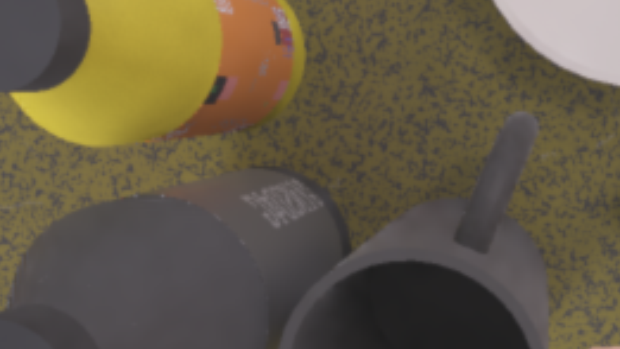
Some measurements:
Query: Which is nearer in depth, the bottle at (138, 305) or the mug at (428, 316)? Use a full sentence.
Result: For the bottle at (138, 305) versus the mug at (428, 316), closer to the camera is the bottle.
Query: How far is it from the mug at (428, 316) over to the bottle at (138, 305), in centimetres? Use a full sentence.
Result: The straight-line distance between the mug at (428, 316) and the bottle at (138, 305) is 14.9 centimeters.
Query: Estimate how far from the lens the spot at (507, 243) is. Measure in centimetres. Use a full sentence.
Result: The camera's distance to the spot at (507, 243) comes out to 26.4 centimeters.
Query: Looking from the camera, how much further away is the spot at (217, 58) than the spot at (10, 20), in centimetres? Use a full sentence.
Result: The front-to-back separation from the spot at (10, 20) back to the spot at (217, 58) is 4.8 centimeters.
Query: How far does the camera sit from the spot at (595, 15), in centimetres? Use a full sentence.
Result: The spot at (595, 15) sits 29.9 centimeters from the camera.
Query: Please give distance of the spot at (454, 124) from the spot at (595, 15). Measure in centimetres. Use a full sentence.
Result: The distance of the spot at (454, 124) from the spot at (595, 15) is about 6.1 centimeters.
Query: How far away from the viewer does the spot at (454, 124) sit, in centimetres? Use a full sentence.
Result: Seen from the camera, the spot at (454, 124) lies at a depth of 32.1 centimeters.
Query: Measure how far the spot at (10, 20) and the spot at (217, 58) are from each other. Measure in centimetres. Use a full sentence.
Result: From the spot at (10, 20) to the spot at (217, 58) it is 6.1 centimeters.
